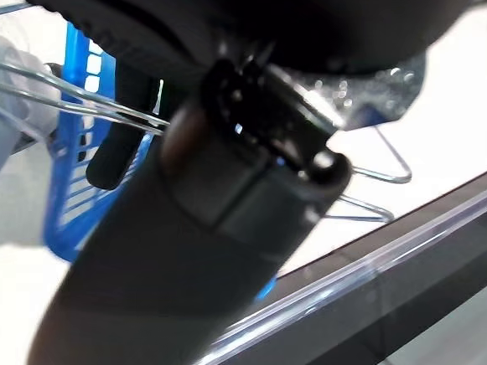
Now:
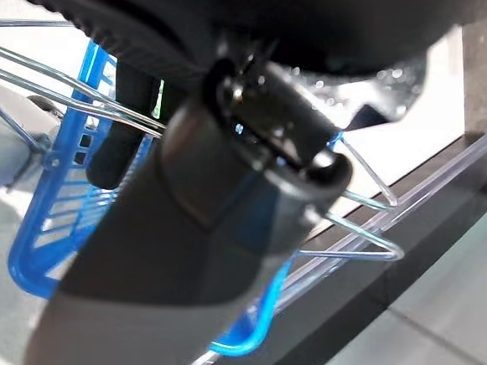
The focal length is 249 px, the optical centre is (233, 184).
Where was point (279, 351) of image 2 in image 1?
out of view
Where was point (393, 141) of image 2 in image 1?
[409, 164]
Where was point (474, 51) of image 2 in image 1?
out of view
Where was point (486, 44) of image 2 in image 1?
out of view
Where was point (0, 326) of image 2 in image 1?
out of view
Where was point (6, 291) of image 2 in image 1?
out of view
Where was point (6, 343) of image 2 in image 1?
out of view
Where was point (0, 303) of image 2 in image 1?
out of view
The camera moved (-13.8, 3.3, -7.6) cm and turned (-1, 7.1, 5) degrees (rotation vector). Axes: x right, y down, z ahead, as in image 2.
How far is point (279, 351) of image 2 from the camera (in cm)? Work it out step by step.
Match in image 1: out of view, so can't triangulate
Depth by eye ~ 60.9 cm
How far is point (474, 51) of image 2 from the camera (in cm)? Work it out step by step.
Match in image 1: out of view, so can't triangulate
Depth by eye ~ 94.1 cm
